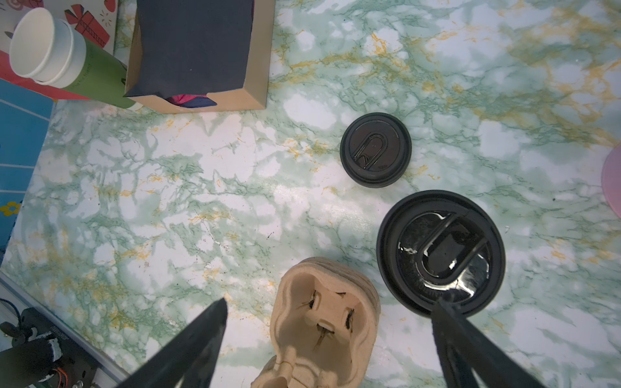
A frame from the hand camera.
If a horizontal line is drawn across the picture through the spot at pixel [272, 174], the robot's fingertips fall below it.
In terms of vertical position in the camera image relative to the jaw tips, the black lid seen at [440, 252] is further up.
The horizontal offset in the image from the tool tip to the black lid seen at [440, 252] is 0.08 m right.
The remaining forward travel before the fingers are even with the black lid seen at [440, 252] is 0.05 m.
